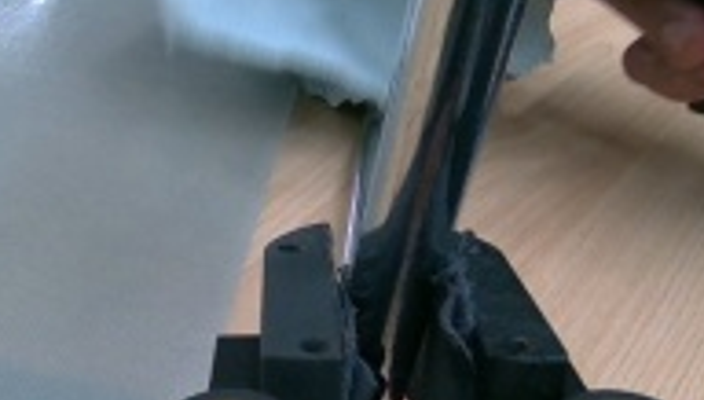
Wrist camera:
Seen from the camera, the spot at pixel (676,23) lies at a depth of 242 millimeters.
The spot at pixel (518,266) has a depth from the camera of 225 millimeters.
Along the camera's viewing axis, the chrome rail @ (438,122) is 88 millimeters out.
